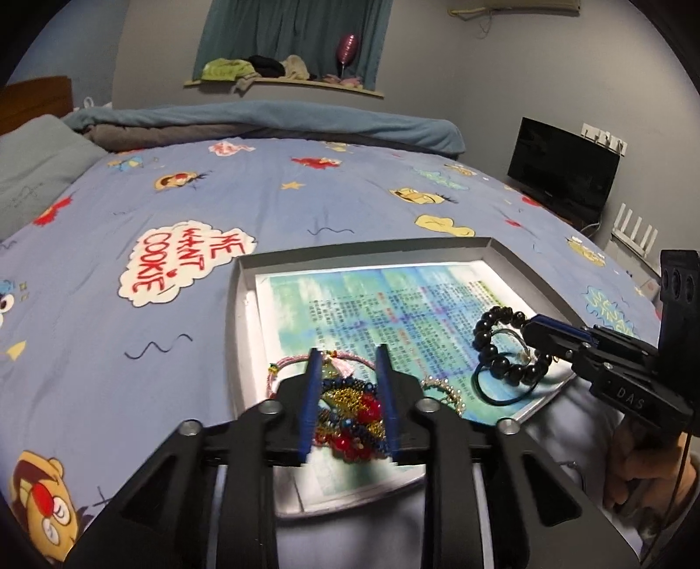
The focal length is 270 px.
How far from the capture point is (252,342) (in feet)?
0.585

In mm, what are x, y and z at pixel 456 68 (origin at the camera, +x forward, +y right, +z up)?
(1751, 1002, 2074)

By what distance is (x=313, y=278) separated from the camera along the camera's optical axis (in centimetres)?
23.6

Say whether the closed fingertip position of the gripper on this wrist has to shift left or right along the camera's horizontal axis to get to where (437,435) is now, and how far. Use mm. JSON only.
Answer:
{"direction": "right", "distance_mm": 24}

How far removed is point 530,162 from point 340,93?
1.531m

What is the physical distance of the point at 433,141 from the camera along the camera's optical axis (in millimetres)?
1044

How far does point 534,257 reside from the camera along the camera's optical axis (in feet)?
1.219

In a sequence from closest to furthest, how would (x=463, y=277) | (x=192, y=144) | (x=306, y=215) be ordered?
(x=463, y=277) < (x=306, y=215) < (x=192, y=144)

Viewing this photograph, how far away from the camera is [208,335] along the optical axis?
0.175 m

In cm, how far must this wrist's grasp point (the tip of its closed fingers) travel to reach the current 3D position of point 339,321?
8.0

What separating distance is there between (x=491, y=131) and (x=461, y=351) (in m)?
2.198

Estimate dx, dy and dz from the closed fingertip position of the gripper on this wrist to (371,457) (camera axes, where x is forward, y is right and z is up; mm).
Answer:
(-6, 12, -55)

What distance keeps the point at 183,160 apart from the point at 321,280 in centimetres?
59.6

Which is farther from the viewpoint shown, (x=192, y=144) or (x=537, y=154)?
(x=537, y=154)

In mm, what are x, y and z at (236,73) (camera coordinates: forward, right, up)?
(1347, -829, 1558)

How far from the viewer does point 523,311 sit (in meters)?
0.247

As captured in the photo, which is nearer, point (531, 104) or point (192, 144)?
point (192, 144)

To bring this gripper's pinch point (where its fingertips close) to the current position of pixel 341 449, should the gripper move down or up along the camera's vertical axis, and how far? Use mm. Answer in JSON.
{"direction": "down", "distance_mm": 47}

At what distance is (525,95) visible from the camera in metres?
1.253

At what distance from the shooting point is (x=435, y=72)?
1.784m

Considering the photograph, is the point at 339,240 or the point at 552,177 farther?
the point at 552,177

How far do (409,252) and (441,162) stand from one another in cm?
86.3

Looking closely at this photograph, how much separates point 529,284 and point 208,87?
7.428 feet

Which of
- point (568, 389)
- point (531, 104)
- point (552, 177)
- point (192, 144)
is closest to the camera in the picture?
point (568, 389)

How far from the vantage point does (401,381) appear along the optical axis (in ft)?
0.305

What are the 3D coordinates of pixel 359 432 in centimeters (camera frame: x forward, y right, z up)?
(12.7, 0.5, -7.5)

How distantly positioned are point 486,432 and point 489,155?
7.413 feet
